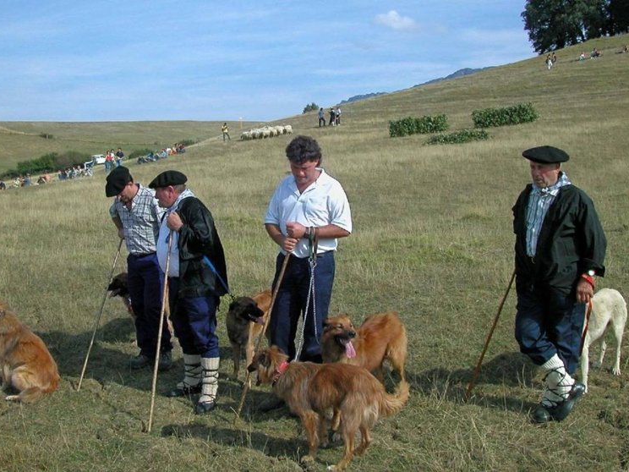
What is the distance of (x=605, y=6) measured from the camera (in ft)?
265

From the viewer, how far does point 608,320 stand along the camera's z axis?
225 inches

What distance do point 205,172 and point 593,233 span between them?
2346 centimetres

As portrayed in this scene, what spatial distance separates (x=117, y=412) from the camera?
17.6ft

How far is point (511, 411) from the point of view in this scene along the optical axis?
16.6 feet

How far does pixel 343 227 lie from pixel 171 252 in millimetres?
1505

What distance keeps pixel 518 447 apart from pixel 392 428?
2.94ft

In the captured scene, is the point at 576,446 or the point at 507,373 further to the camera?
the point at 507,373

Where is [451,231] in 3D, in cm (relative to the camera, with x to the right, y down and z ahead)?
(269, -9, 1290)

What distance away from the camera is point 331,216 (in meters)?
5.07

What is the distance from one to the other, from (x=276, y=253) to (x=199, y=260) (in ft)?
20.3

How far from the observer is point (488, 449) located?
14.4 feet

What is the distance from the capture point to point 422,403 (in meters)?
5.25

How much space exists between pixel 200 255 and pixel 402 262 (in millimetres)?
5284

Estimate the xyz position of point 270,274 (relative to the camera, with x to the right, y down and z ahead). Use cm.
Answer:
(-66, 57, 956)

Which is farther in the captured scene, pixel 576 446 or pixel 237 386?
pixel 237 386

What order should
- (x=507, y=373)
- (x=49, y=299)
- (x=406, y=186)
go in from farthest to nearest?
(x=406, y=186) > (x=49, y=299) > (x=507, y=373)

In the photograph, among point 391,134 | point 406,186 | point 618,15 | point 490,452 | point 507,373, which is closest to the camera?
point 490,452

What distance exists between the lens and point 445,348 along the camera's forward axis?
6.55 m

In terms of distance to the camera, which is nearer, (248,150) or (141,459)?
(141,459)

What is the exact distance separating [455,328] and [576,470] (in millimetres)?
2979

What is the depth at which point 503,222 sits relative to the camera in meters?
14.1

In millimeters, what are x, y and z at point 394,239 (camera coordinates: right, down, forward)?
(1482, 71, 12163)
